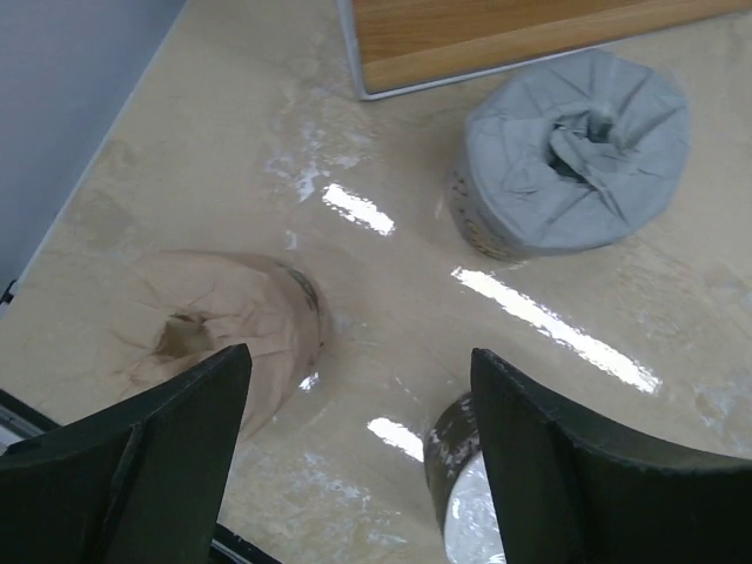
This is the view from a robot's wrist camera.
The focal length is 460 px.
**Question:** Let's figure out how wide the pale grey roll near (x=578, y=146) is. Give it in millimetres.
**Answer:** 112mm

